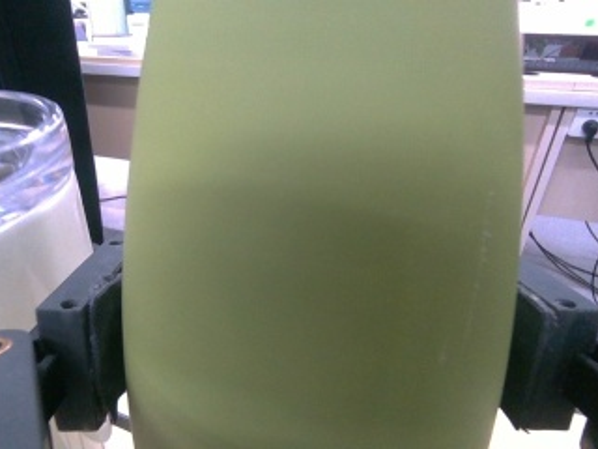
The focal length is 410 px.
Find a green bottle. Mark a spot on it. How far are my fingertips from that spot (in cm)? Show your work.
Where the fingertips would meet: pixel (291, 248), depth ~ 11.2 cm
Green bottle: pixel (322, 232), depth ~ 5.4 cm
Forward = object depth - fingertip depth = 5.4 - 11.2 = -5.8 cm
Right of the fingertips ~ 0.0 cm
Down from the fingertips ~ -0.5 cm
Total distance = sqrt(forward**2 + right**2 + down**2) = sqrt((-5.8)**2 + 0.0**2 + (-0.5)**2) = 5.8 cm
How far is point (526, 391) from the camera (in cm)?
7.4
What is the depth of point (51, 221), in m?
0.105
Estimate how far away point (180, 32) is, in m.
0.056
